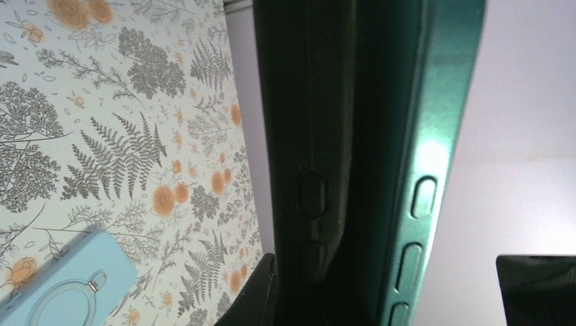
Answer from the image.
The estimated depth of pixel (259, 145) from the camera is 71.4 centimetres.
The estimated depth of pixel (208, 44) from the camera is 55.4 centimetres.
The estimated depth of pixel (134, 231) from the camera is 34.7 centimetres.
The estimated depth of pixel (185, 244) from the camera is 43.6 centimetres.
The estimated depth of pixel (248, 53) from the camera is 69.0 centimetres.
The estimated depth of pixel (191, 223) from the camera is 45.2 centimetres.
